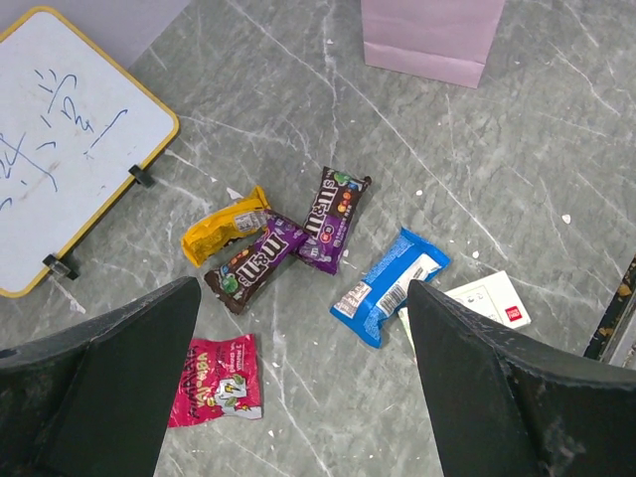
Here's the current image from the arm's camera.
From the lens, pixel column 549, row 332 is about 0.387 metres away.
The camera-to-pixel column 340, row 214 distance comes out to 0.435 metres.
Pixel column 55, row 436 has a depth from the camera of 0.071 metres.
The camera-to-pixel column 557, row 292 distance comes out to 0.398 metres.
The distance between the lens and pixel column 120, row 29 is 0.567 metres.
